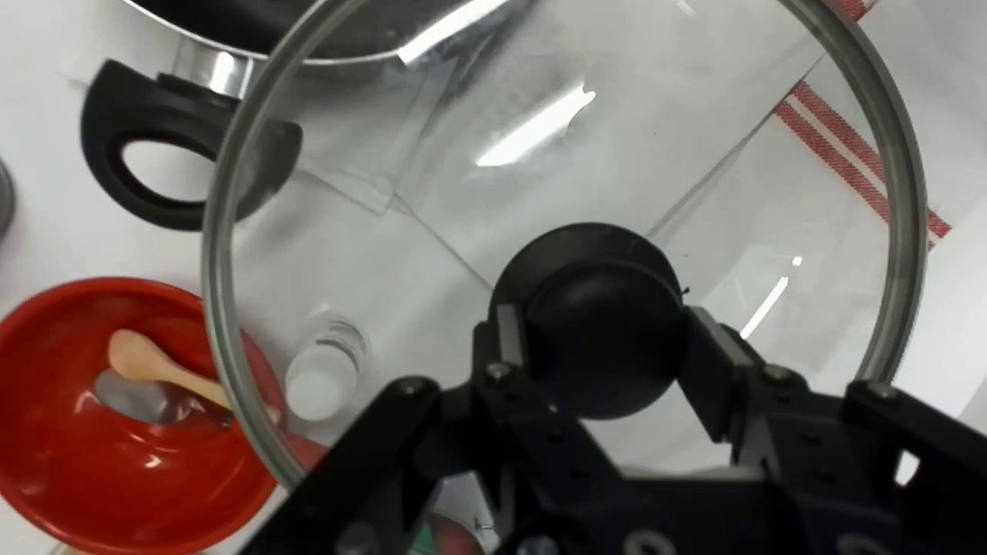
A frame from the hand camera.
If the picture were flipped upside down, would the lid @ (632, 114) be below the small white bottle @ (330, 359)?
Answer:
yes
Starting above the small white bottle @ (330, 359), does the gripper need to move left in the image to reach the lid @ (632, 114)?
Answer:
no
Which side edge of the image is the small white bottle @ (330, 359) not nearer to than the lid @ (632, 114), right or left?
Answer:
right
